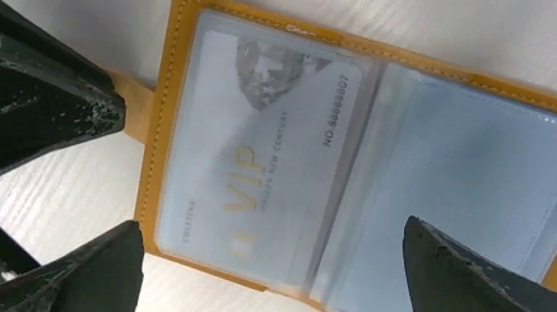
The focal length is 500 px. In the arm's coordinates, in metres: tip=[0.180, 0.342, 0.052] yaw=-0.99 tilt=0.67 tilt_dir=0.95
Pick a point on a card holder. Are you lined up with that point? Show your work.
Card holder: at (302, 136)
Spot straight below the gripper: (300, 197)
Gap right in the image ≈ 0.000 m
Gap up in the image ≈ 0.022 m
Image right, in the arm's axes = (cos(yaw), sin(yaw)) = (cos(-0.99), sin(-0.99)) = (0.549, -0.836)
Image up, in the arm's axes = (-sin(yaw), cos(yaw)) = (0.836, 0.549)
Move = gap right × image right + gap up × image up = 0.000 × (0.549, -0.836) + 0.022 × (0.836, 0.549) = (0.018, 0.012) m
Goal = tip + move = (0.180, 0.342) + (0.018, 0.012) = (0.198, 0.354) m
Length of the move = √(0.018² + 0.012²) = 0.022 m
Lined up (within 0.02 m)? 0.022 ≥ 0.02, so no
